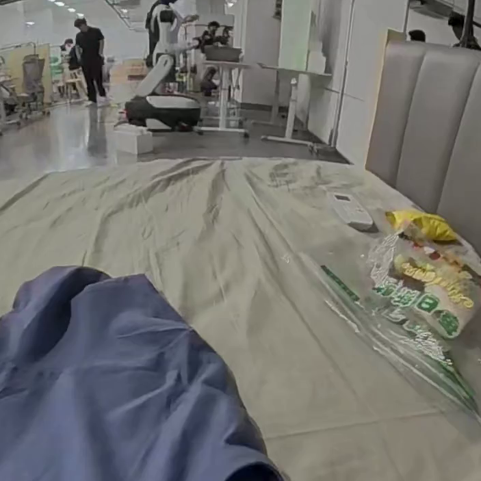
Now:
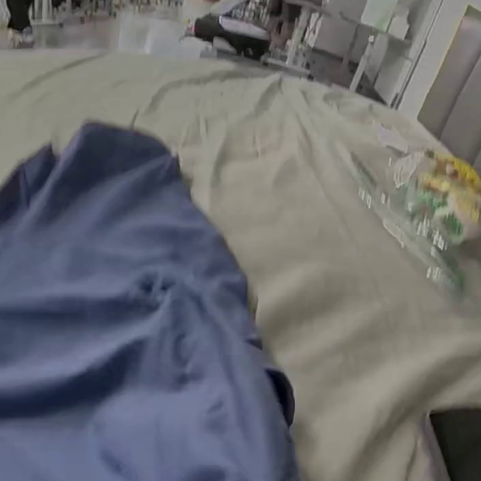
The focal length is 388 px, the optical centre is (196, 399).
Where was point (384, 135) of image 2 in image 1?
[343, 208]
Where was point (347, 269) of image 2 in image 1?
[351, 438]
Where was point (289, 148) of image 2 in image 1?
[253, 271]
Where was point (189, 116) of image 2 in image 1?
[139, 256]
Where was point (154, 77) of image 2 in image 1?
[92, 205]
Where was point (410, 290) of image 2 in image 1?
[422, 434]
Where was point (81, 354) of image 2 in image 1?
out of view
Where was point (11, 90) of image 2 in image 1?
out of view
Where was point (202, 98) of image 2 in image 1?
[148, 224]
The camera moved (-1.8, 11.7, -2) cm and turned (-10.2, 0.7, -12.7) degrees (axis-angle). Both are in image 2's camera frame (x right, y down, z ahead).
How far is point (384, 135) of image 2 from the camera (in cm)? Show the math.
Same point in image 1: (343, 208)
Lens distortion: too large to triangulate
Estimated depth ≈ 54.3 cm
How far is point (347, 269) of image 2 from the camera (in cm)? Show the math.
Same point in image 1: (351, 438)
Lens distortion: too large to triangulate
Estimated depth ≈ 30.6 cm
